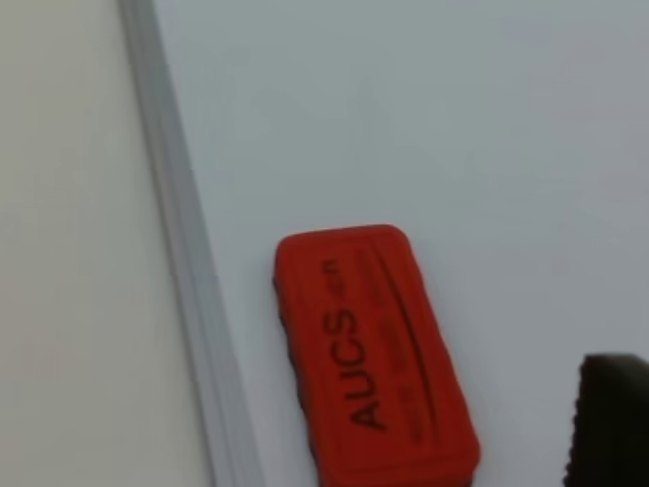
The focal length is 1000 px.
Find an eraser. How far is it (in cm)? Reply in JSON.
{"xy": [375, 367], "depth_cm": 37.9}
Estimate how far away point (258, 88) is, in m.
0.503
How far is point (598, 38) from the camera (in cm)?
52.6
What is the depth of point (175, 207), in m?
0.455
